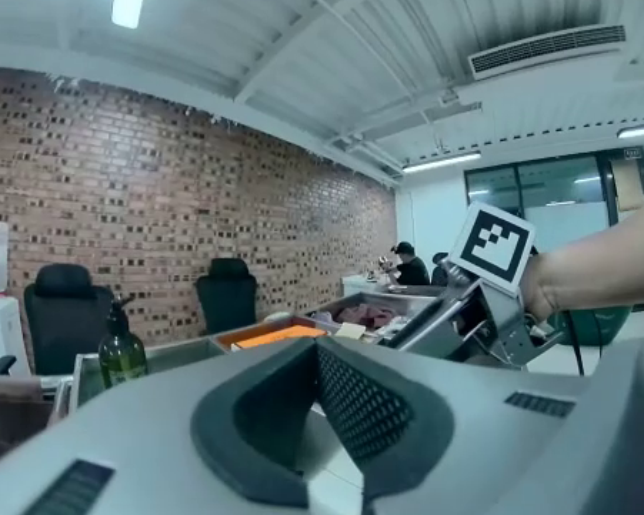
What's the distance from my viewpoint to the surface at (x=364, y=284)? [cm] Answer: Somewhere near 372.3 centimetres.
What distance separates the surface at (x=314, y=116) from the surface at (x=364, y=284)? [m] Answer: Roughly 2.902 metres.
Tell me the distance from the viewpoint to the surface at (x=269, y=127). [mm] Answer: Around 2595 millimetres.
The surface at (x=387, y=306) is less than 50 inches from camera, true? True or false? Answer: true
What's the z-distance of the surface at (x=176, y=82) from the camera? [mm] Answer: Close to 1689 millimetres.
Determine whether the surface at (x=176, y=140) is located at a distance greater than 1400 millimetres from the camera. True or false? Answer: true
